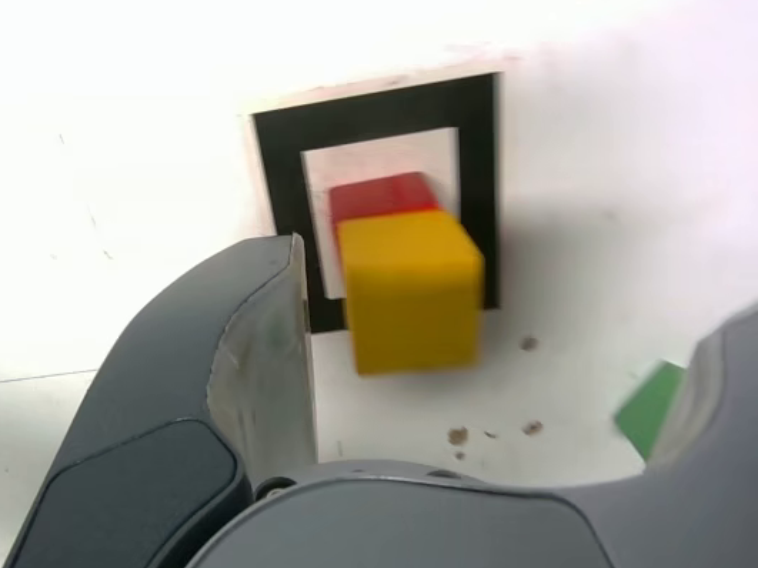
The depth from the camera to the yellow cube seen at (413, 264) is 16.5 centimetres.
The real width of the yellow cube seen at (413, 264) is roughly 4.1 centimetres.
